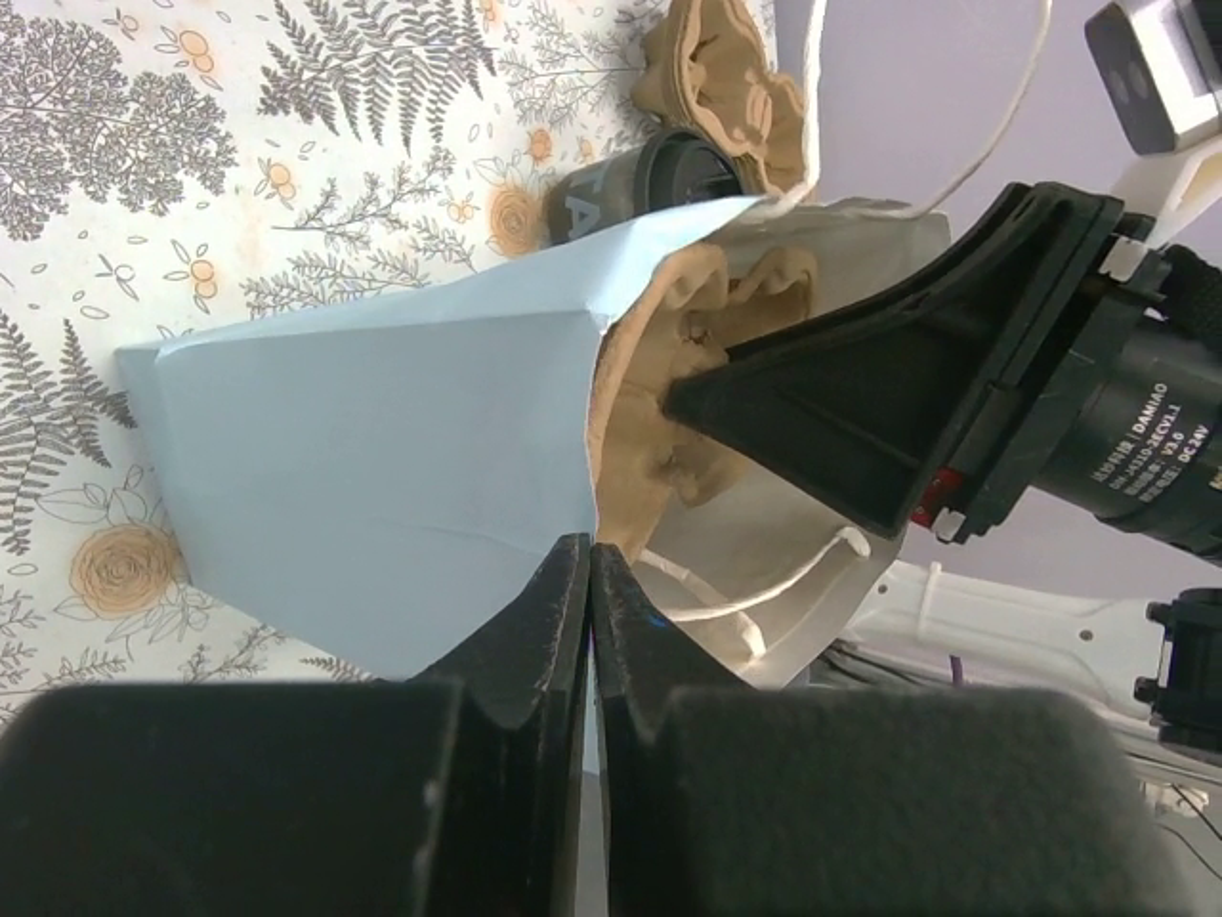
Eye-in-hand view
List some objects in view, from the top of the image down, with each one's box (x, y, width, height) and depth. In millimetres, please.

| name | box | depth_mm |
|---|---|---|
| brown scalloped container | [632, 0, 174, 195] | 566 |
| black cylindrical can | [546, 128, 197, 117] | 419 |

